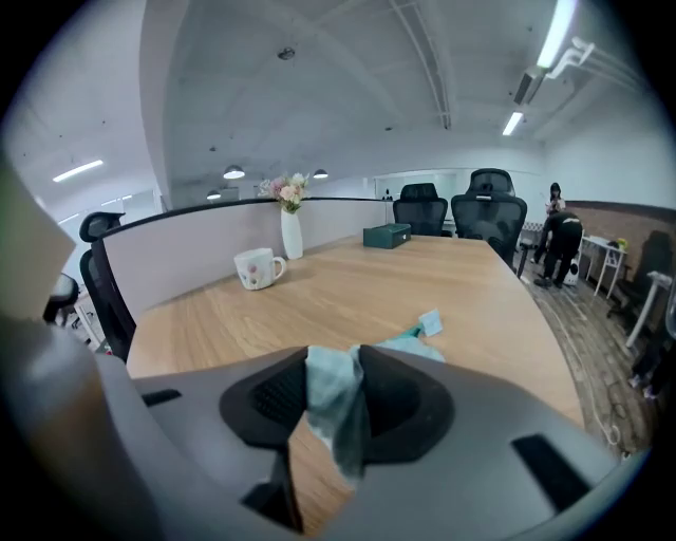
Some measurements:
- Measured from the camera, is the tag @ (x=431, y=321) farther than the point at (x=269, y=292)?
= nope
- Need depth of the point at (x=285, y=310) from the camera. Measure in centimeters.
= 28.2
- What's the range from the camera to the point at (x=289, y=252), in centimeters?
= 59.9
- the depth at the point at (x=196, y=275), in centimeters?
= 40.6
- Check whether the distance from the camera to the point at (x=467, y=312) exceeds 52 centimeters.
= nope
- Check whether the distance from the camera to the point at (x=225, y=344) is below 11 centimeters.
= nope
